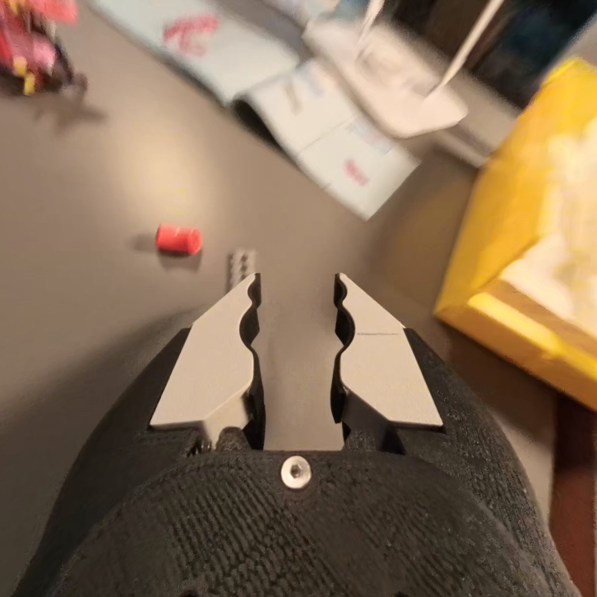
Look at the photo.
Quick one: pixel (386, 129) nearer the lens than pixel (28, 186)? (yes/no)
no
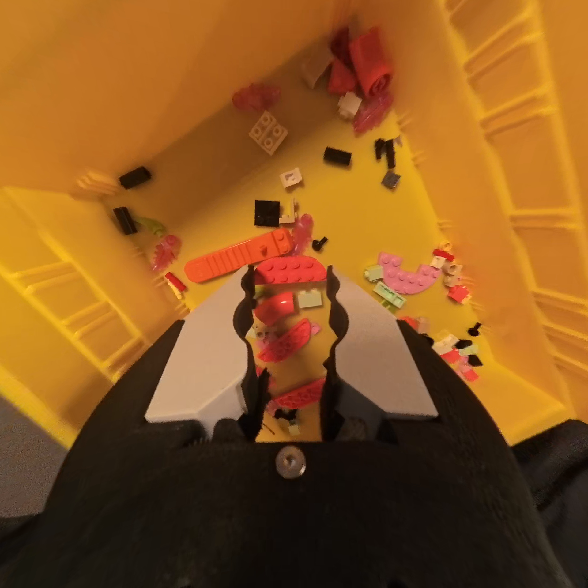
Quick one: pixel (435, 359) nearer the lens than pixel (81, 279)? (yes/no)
yes
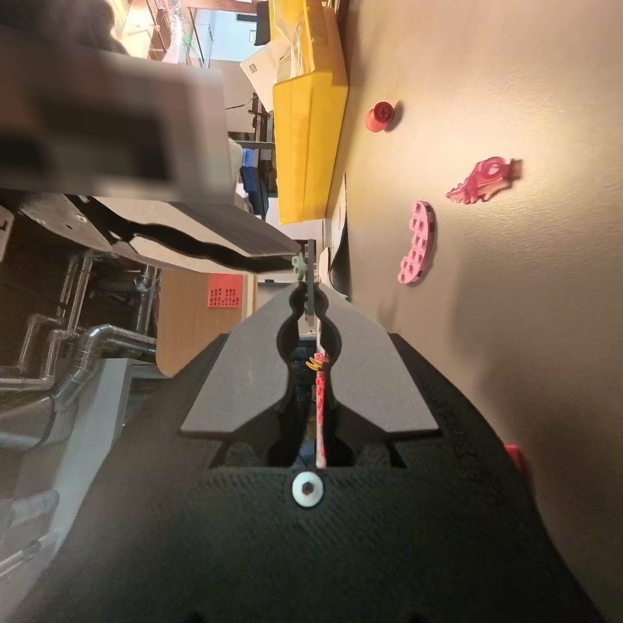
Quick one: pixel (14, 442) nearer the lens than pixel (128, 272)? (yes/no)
yes
